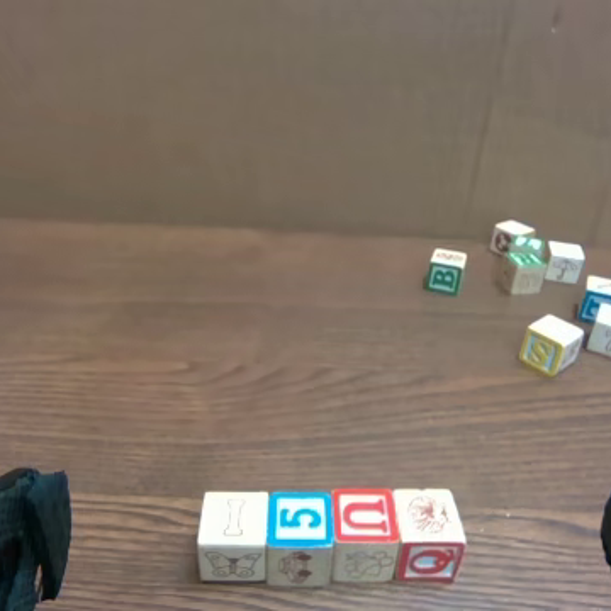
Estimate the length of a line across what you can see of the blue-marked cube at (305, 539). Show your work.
Physical size ≈ 2.9 cm
Endpoints: (269, 539), (333, 539)
Apparent size = 333 − 269 = 64 px
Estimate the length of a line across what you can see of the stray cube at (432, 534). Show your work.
Physical size ≈ 2.9 cm
Endpoints: (401, 536), (464, 533)
Apparent size = √((464 − 401)² + (536 − 533)²) = 63 px
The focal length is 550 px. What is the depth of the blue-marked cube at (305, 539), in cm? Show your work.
Depth = focal length × physical size ÷ apparent size = 550 × 2.9 ÷ 64 = 24.9 cm
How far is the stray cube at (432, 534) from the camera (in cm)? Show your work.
Depth = focal length × physical size ÷ apparent size = 550 × 2.9 ÷ 63 = 25.3 cm
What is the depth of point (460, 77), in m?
0.54
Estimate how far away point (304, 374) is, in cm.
39.5
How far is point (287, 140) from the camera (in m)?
0.58
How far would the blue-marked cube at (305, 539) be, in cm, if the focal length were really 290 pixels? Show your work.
Depth = focal length × physical size ÷ apparent size = 290 × 2.9 ÷ 64 = 13.1 cm
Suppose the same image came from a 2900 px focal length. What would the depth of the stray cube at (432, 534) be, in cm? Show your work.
Depth = focal length × physical size ÷ apparent size = 2900 × 2.9 ÷ 63 = 133.5 cm
